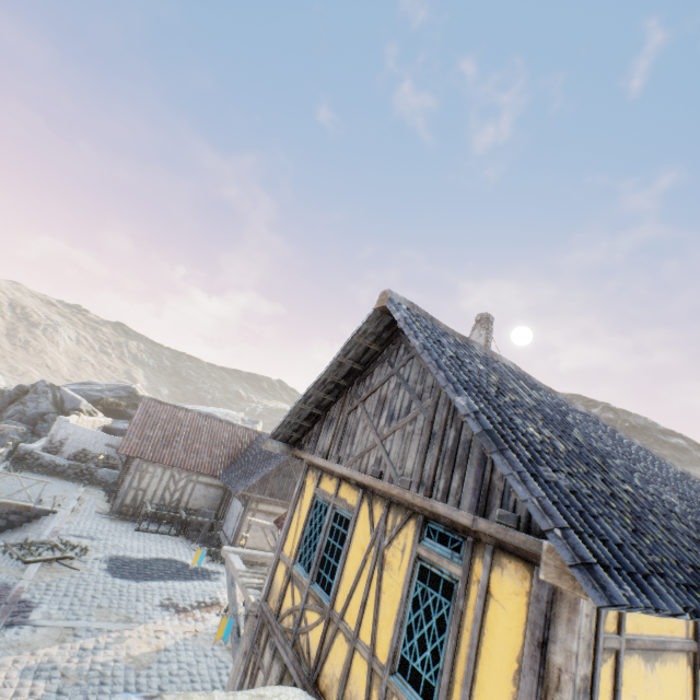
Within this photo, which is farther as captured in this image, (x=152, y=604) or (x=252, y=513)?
(x=252, y=513)

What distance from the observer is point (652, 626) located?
11.5ft

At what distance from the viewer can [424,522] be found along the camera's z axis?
4520mm

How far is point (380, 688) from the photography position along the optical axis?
13.5 feet

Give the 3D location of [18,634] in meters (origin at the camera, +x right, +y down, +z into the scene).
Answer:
(-8.00, 6.86, 8.43)

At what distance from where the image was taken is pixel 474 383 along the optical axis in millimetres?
4320

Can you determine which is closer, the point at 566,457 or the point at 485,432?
the point at 485,432

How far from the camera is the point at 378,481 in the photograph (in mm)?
5102

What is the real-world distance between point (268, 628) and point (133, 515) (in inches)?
619

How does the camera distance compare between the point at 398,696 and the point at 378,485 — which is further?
the point at 378,485

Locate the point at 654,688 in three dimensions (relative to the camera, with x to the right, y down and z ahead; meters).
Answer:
(2.95, 3.28, 3.39)

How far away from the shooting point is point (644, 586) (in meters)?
2.38

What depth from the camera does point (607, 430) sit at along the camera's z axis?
8125 millimetres

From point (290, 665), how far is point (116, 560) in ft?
38.2

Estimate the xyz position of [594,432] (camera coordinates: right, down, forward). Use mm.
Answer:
(4731, 1598, 6773)

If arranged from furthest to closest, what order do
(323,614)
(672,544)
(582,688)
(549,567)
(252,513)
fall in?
(252,513) > (323,614) > (672,544) > (582,688) > (549,567)

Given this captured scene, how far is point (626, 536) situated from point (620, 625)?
894mm

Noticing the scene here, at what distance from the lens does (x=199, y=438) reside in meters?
21.6

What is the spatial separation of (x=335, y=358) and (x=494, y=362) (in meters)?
3.00

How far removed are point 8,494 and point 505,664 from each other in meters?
22.2

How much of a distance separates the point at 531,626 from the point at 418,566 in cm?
148

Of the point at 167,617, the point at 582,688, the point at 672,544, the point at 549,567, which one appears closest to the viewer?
the point at 549,567

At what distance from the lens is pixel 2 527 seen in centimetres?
1547
